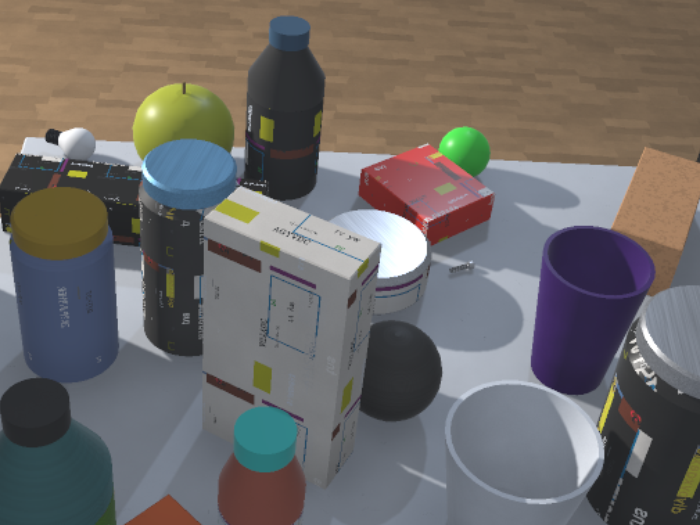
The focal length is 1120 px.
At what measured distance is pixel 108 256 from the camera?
672 millimetres

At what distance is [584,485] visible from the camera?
588mm

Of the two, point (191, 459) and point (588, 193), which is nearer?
point (191, 459)

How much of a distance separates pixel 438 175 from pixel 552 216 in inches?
3.94

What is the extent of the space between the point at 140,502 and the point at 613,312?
1.004 feet

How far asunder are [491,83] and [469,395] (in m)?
2.032

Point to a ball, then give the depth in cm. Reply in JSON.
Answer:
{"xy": [466, 150], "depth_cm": 89.9}

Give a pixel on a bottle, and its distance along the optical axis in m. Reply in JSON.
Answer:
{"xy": [261, 496], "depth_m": 0.537}

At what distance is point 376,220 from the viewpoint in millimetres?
818

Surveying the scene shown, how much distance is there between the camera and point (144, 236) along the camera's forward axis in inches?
27.13

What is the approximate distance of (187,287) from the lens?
0.698m

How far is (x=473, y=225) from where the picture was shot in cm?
87.8

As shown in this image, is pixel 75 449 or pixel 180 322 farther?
pixel 180 322

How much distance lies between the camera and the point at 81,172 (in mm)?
823

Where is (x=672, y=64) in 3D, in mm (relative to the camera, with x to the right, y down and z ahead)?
(797, -489, 2736)

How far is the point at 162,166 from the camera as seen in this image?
67.0cm

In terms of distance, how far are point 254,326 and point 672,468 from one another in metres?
0.242

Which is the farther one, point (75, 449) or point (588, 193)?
point (588, 193)

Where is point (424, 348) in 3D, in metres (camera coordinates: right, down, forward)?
(0.046, 0.053, 0.687)

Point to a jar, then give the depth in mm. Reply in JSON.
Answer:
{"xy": [178, 237], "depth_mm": 672}
